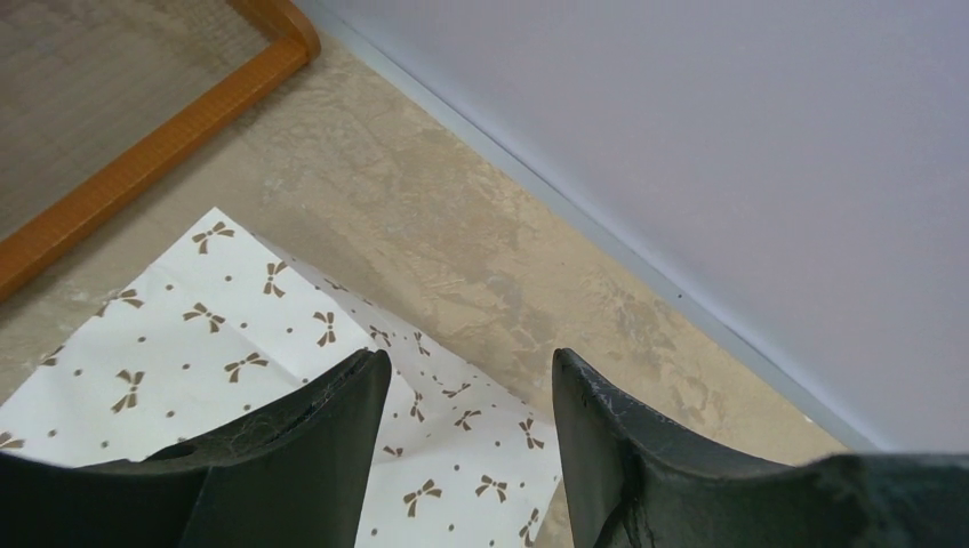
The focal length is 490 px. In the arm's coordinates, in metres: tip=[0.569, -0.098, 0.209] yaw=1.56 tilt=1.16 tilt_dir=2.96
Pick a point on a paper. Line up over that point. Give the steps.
Paper: pixel (230, 324)
Going straight down, the gripper lands at: (373, 393)
Offset right in the picture: about -0.079 m
Offset up in the picture: about 0.026 m
Picture right, in the arm's axes = (cos(yaw), sin(yaw)) = (cos(1.56), sin(1.56)) = (0.011, 1.000)
Picture up, in the arm's axes = (-sin(yaw), cos(yaw)) = (-1.000, 0.011)
Move = offset right * picture right + offset up * picture up = -0.079 * (0.011, 1.000) + 0.026 * (-1.000, 0.011) = (-0.027, -0.079) m
Target = tip + move = (0.569, -0.098) + (-0.027, -0.079) = (0.542, -0.177) m
Distance to move = sqrt((-0.027)^2 + (-0.079)^2) = 0.083 m
Lined up before the move (within 0.02 m)? 0.083 >= 0.02, so no
